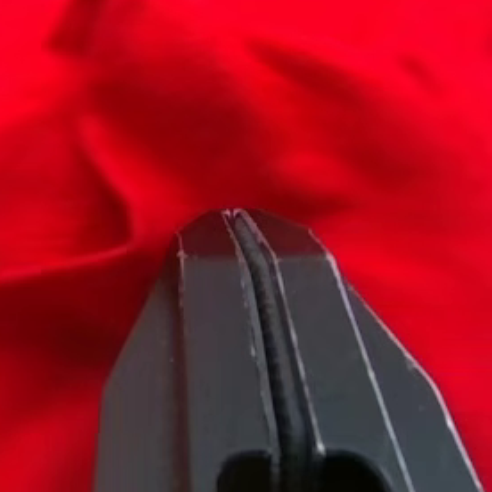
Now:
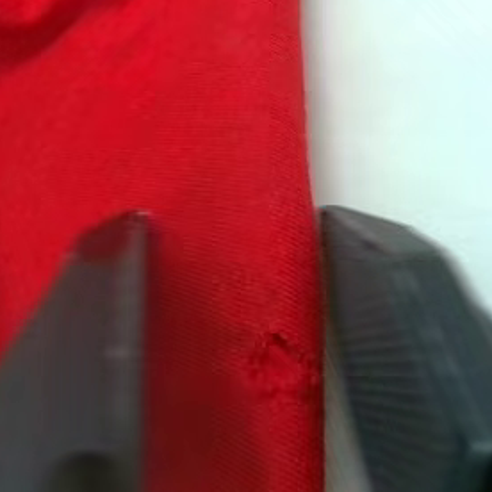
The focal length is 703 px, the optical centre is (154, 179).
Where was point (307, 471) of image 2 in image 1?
out of view
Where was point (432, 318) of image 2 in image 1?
on the gripper
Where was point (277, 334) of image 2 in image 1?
out of view
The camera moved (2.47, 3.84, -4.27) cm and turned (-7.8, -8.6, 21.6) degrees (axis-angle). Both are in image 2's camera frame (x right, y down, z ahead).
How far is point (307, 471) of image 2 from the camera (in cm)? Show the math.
In image 1: out of view, so can't triangulate
Depth ≈ 8.2 cm
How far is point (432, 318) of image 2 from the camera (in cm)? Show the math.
In image 1: it moves with the camera, so can't triangulate
Depth ≈ 6.8 cm
